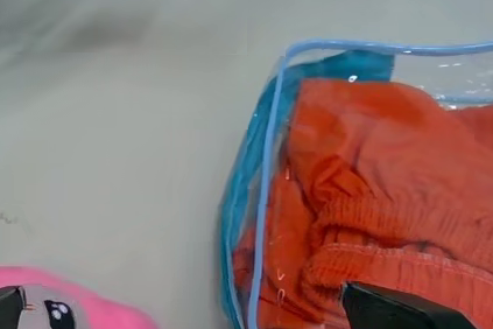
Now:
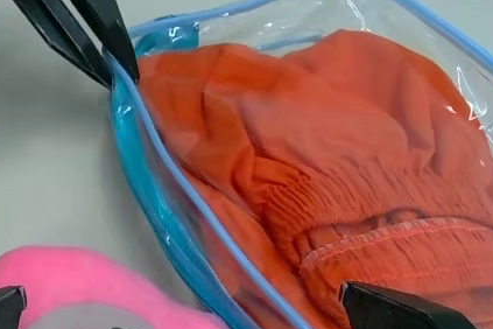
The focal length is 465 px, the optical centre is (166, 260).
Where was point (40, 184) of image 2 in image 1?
[109, 259]
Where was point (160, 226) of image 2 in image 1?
moved
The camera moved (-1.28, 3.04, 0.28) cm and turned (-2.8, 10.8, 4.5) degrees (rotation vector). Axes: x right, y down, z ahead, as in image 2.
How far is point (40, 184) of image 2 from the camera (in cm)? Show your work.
Match in image 1: (109, 259)
Lens distortion: small
Without the rotation = (109, 259) rotated by (2.8, -10.8, -4.5) degrees = (16, 244)
Shift in y = 244 − 184 = 60 px
Pixels from centre = 244 − 260 = -16 px
Depth = (focal length × move down − pixels from centre × move ahead) / shift = (465 × 3.04 − (-16) × 0.28) / 60 = (1413.6 − (-4.48)) / 60 = 1418.08 / 60 = 23.6 cm
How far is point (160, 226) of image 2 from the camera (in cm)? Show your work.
Match in image 1: it moved, so can't triangulate
Depth by eye ≈ 18.5 cm
